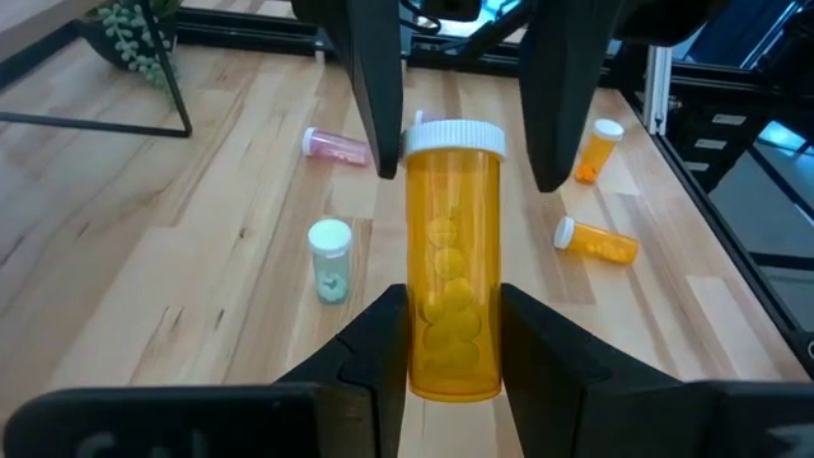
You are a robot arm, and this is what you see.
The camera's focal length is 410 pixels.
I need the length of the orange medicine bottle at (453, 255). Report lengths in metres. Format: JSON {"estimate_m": 0.061}
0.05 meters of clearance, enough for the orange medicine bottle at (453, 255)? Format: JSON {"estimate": true}
